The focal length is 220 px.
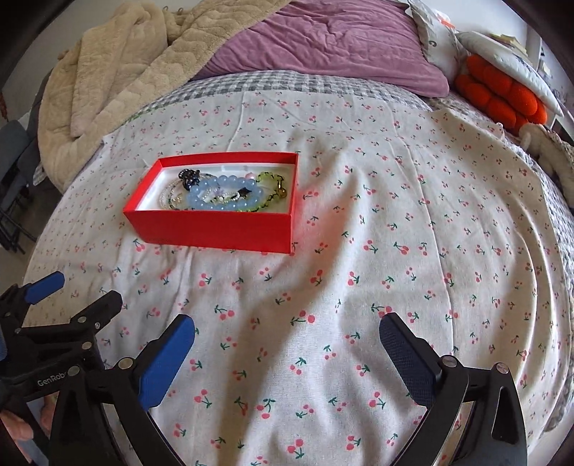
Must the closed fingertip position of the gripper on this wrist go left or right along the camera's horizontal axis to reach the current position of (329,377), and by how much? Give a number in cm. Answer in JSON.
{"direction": "right", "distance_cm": 3.2}

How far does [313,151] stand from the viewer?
288mm

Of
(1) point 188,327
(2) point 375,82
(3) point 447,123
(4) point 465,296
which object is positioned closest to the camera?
(1) point 188,327

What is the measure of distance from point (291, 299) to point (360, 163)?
20.6 cm

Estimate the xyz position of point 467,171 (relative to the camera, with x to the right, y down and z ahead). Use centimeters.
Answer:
(31.0, -13.9, 27.0)

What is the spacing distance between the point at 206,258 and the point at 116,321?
0.13 metres

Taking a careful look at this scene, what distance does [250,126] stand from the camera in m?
0.34

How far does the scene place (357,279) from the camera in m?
0.20

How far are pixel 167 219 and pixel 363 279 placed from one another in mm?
193

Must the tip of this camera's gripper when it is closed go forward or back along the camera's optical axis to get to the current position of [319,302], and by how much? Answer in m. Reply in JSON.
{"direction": "forward", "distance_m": 0.041}

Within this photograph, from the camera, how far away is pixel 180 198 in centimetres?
21.4

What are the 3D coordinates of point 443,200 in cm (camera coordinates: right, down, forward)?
(21.3, -7.0, 24.1)

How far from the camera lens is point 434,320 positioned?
16.7 centimetres

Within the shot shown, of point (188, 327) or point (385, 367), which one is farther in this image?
point (385, 367)

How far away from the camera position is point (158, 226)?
19.7 cm

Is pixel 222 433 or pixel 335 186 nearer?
pixel 222 433

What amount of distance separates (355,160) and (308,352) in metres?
0.24

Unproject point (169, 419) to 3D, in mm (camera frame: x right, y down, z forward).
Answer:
(-102, 145, 130)

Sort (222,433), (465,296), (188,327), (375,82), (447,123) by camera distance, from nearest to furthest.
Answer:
(188,327) → (222,433) → (465,296) → (447,123) → (375,82)

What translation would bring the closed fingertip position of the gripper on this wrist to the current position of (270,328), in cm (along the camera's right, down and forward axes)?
(-1.5, 2.5, 4.3)

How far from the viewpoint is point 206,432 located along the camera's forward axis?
0.13 metres

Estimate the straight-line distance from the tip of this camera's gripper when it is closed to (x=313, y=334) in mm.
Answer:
45

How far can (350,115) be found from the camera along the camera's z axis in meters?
0.33

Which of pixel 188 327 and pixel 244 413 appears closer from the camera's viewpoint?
pixel 188 327

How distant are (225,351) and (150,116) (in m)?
0.50

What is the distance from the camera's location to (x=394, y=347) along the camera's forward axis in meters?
0.09

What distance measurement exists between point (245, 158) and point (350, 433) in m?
0.28
